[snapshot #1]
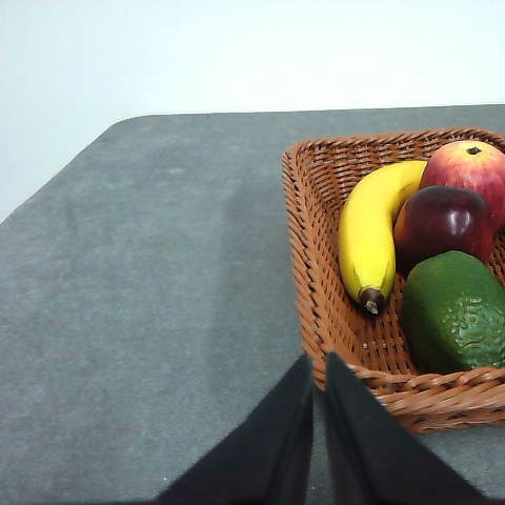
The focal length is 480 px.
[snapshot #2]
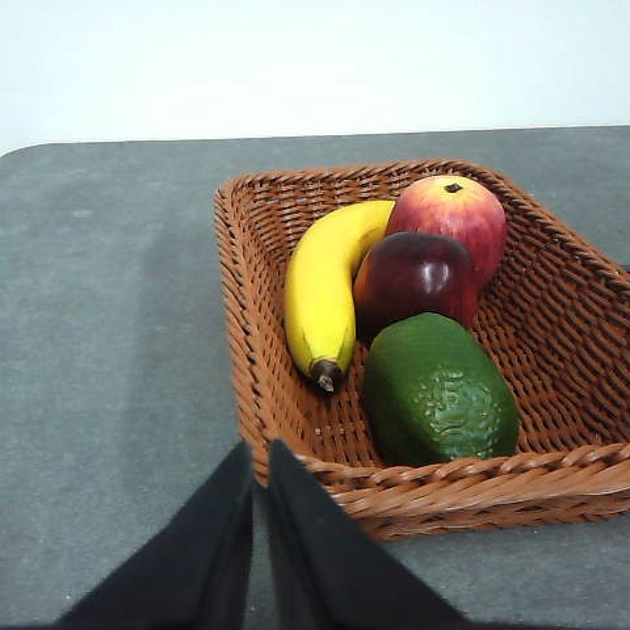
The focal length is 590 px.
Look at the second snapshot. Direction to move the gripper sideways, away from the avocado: left.
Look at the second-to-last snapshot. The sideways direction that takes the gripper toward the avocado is right.
